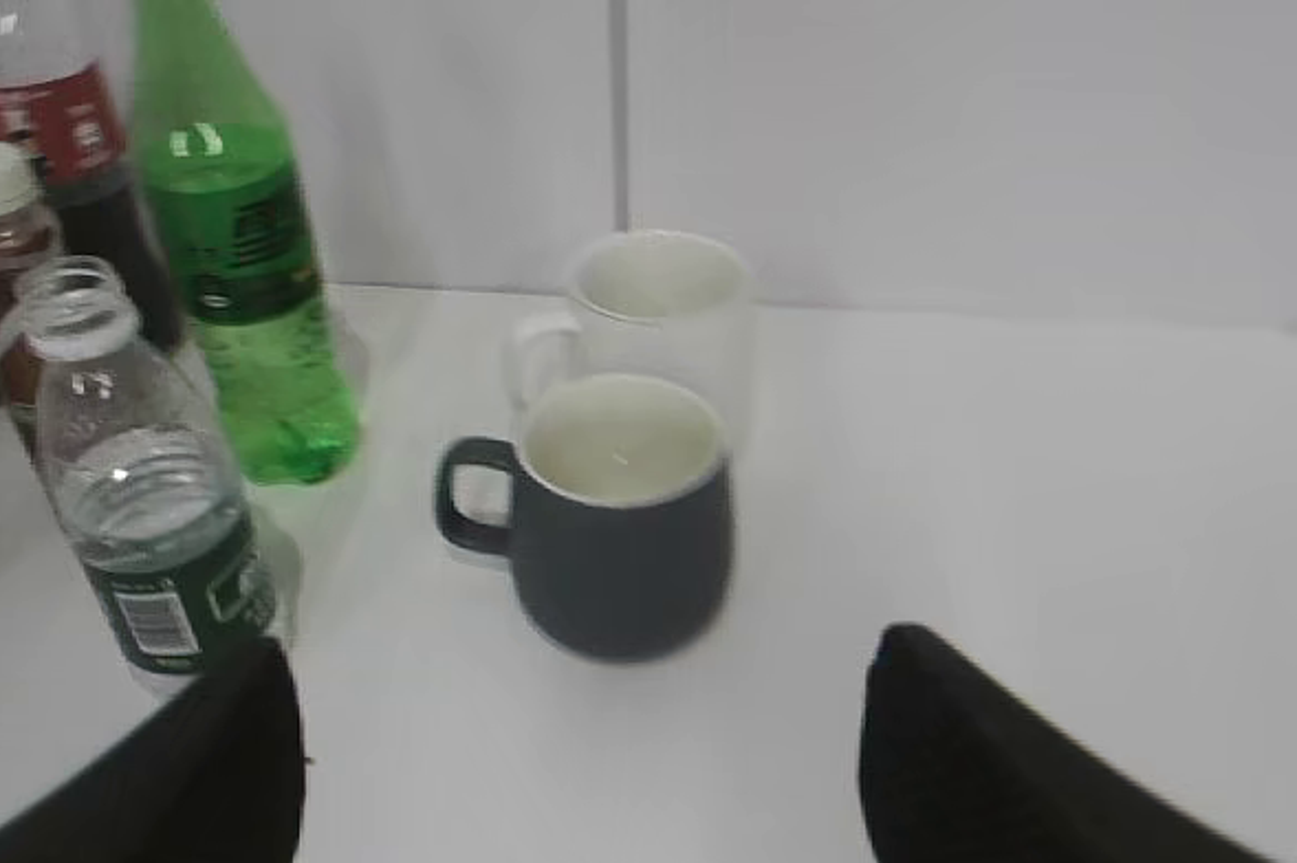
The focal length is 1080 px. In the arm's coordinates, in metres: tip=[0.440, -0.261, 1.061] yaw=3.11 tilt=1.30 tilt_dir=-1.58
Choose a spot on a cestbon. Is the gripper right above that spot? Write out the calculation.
Cestbon: pixel (144, 518)
Where the gripper would land: below the picture
Offset right in the picture ≈ -0.144 m
Offset up in the picture ≈ 0.180 m
Picture right, in the arm's axes = (cos(yaw), sin(yaw)) = (cos(3.11), sin(3.11)) = (-1.000, 0.032)
Picture up, in the arm's axes = (-sin(yaw), cos(yaw)) = (-0.032, -1.000)
Move = offset right · picture right + offset up · picture up = -0.144 · (-1.000, 0.032) + 0.180 · (-0.032, -1.000) = (0.138, -0.185) m
Goal = tip + move = (0.440, -0.261) + (0.138, -0.185) = (0.578, -0.446) m
Length of the move = √(0.138² + (-0.185)²) = 0.231 m
Lined up (within 0.02 m)? 0.231 ≥ 0.02, so no
